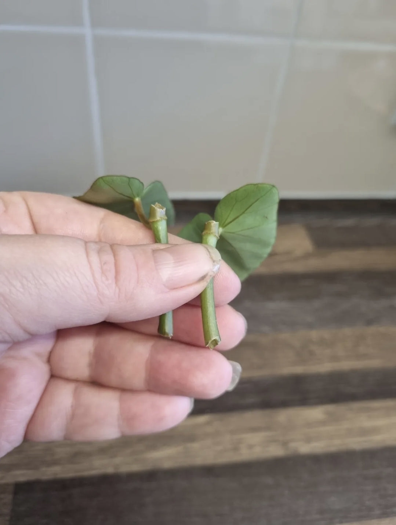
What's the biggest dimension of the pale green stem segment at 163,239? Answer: 1.4 inches
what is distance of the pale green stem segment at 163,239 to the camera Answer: 7.3 inches
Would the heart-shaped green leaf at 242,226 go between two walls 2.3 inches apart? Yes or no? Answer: Yes
